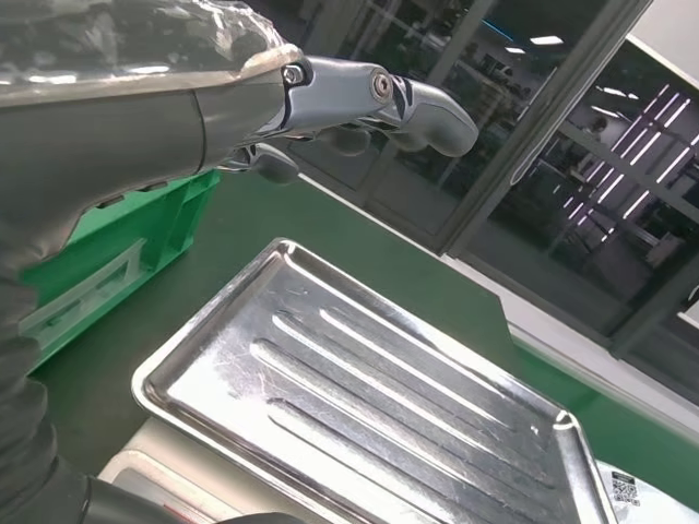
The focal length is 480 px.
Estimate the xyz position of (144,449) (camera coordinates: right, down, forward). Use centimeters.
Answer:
(-10.1, 9.3, 23.2)

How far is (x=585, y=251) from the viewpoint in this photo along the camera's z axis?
2630 millimetres

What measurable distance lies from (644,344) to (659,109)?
4.211 feet

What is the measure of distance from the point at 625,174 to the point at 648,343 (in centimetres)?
98.6

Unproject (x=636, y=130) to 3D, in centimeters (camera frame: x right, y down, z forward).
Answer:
(143.9, -66.1, 236.6)

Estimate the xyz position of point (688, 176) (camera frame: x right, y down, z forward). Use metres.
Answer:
(1.705, -0.431, 2.365)

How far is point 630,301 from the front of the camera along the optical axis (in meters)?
2.65

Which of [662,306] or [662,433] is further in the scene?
[662,306]

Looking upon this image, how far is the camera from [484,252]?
2753mm

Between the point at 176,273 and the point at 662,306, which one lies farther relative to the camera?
the point at 662,306

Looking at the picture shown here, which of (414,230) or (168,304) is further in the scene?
(414,230)

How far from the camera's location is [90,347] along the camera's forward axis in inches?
13.64

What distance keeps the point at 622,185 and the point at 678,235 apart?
1.316 feet

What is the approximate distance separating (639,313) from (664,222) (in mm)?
523

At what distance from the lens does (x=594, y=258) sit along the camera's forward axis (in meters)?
2.63

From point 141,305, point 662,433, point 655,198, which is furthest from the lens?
point 655,198

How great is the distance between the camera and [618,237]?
2.56 metres

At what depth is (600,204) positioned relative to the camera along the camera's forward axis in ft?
8.31

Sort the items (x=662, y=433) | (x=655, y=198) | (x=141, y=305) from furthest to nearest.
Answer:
(x=655, y=198), (x=662, y=433), (x=141, y=305)

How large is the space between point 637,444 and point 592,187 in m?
1.84

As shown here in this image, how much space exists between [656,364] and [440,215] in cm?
151.9

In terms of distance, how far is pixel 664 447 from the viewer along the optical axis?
0.98 meters

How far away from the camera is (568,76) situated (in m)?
2.22
